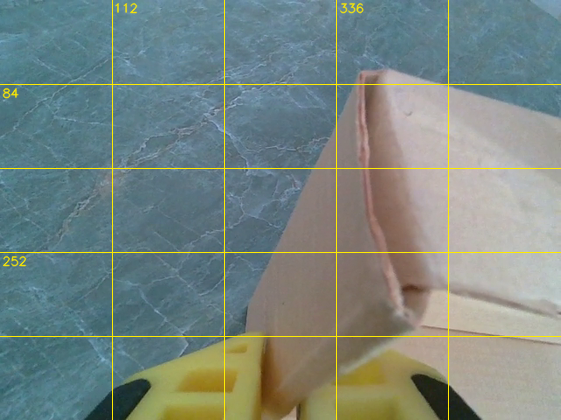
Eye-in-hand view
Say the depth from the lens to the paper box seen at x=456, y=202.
5 centimetres

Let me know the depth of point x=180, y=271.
13 centimetres

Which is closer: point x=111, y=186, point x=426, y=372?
Point x=426, y=372

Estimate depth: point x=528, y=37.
37 centimetres

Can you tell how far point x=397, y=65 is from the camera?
26 centimetres

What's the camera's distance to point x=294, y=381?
6 centimetres

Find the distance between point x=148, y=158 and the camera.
16 centimetres

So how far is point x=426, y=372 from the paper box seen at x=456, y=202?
3 centimetres

